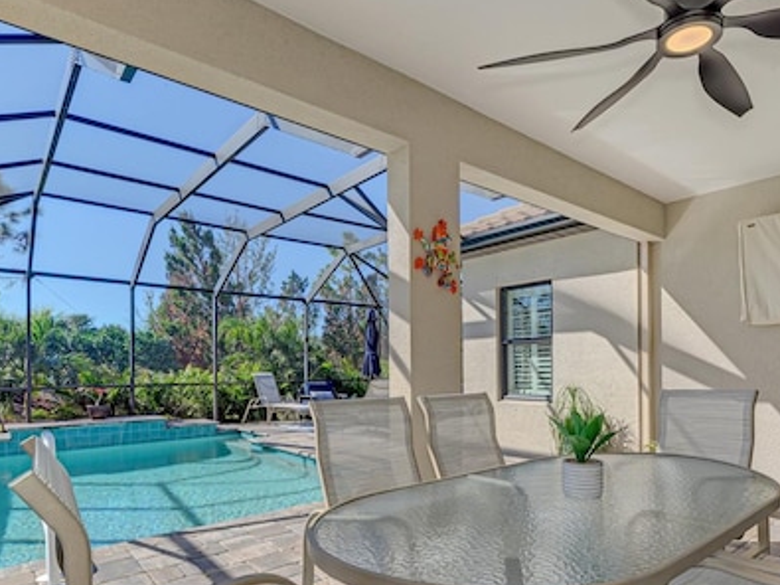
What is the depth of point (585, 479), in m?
2.02
